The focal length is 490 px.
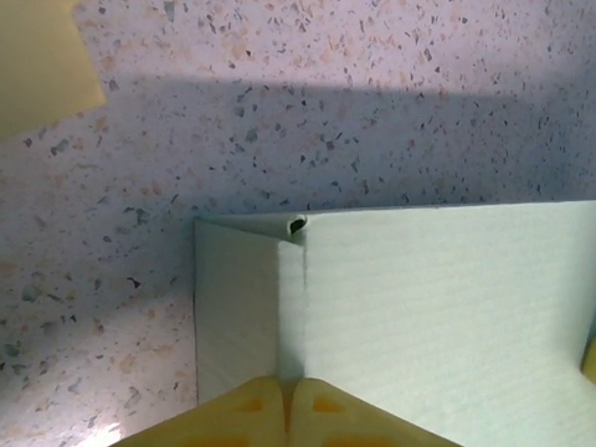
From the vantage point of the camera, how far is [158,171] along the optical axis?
11.1cm

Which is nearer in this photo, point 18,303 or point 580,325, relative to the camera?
point 18,303

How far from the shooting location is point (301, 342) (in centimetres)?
9.3

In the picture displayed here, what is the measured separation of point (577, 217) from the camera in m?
0.146

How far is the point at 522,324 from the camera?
0.136 meters

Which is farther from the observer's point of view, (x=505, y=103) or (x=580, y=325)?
(x=505, y=103)

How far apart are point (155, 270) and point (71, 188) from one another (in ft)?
0.088

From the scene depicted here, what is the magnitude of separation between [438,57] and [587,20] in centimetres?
14.5

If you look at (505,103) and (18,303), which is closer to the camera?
(18,303)

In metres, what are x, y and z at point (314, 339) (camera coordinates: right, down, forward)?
(0.003, 0.023, 0.095)

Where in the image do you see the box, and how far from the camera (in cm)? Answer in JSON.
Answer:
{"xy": [442, 329], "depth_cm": 11.7}

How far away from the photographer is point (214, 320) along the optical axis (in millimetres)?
112

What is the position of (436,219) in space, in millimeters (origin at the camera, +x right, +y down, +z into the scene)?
(31, -1, 111)

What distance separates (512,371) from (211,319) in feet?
0.280

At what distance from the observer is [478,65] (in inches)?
7.79

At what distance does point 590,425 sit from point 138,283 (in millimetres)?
155

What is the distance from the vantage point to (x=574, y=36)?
257 millimetres

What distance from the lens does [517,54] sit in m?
0.218
